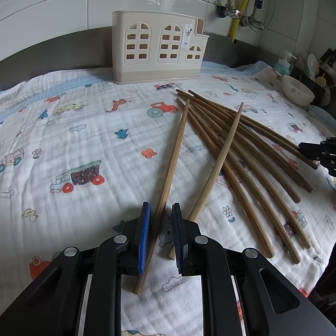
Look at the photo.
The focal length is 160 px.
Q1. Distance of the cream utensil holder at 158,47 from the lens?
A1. The cream utensil holder at 158,47 sits about 23.5 cm away.

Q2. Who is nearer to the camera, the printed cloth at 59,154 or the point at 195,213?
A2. It's the point at 195,213.

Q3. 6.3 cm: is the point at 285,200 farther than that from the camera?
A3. Yes

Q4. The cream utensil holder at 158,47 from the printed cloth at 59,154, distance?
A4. The distance is about 23.8 cm.

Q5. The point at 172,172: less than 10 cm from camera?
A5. No

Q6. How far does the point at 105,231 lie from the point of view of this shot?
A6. 11.0 cm or so.

